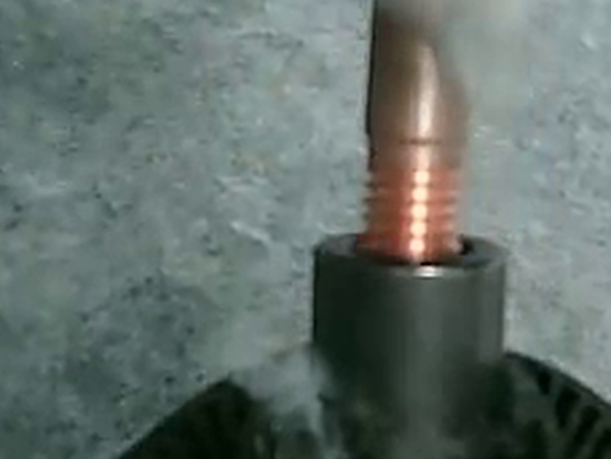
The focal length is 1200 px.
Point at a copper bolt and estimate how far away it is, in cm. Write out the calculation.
Location: (416, 100)
Edge pixels: (409, 262), (421, 26)
Span in pixels = √((421 - 409)² + (262 - 26)²) = 236 px
Actual span ≈ 2.3 cm
Distance = focal length · actual span / span in pixels = 1200 · 2.3 / 236 = 11.7 cm
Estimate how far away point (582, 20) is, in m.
0.35
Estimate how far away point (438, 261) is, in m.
0.11
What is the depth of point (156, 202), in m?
0.25
